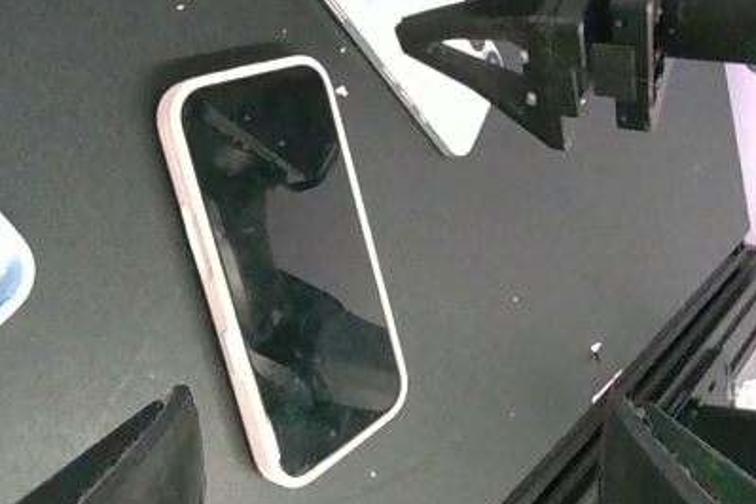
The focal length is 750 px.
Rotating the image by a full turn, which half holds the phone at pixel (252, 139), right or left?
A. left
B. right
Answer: A
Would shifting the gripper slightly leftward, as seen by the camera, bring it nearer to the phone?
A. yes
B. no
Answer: A
